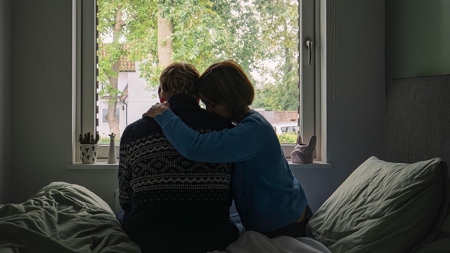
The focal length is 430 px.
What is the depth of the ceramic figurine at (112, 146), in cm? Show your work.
Endpoints: (112, 132), (112, 163)
True span ≈ 18.3 cm
Apparent span = 163 − 132 = 31 px
Distance = focal length × true span / apparent span = 430 × 18.3 / 31 = 253.8 cm
